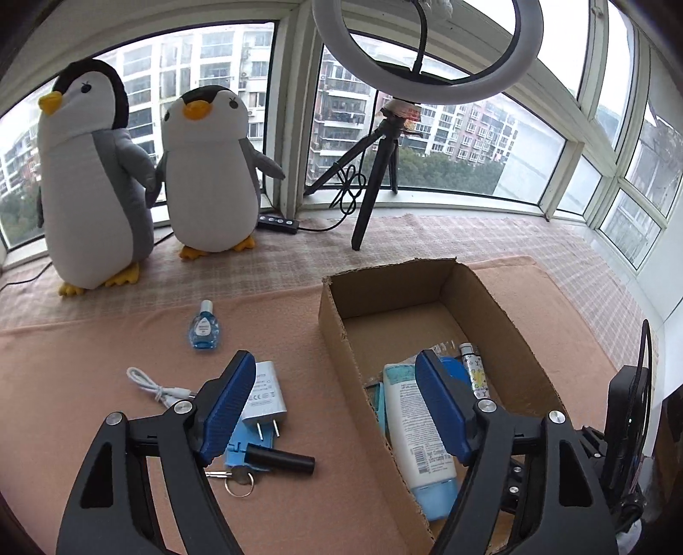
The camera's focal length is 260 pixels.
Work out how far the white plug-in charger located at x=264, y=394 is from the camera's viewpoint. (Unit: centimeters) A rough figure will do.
17
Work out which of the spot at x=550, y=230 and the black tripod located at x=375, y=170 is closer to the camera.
black tripod located at x=375, y=170
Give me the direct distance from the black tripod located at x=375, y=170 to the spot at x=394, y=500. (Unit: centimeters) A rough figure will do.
34
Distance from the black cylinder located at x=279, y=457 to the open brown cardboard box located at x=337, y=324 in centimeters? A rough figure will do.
10
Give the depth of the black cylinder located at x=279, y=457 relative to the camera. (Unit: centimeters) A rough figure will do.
15
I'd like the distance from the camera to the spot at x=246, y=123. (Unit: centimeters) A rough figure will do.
23
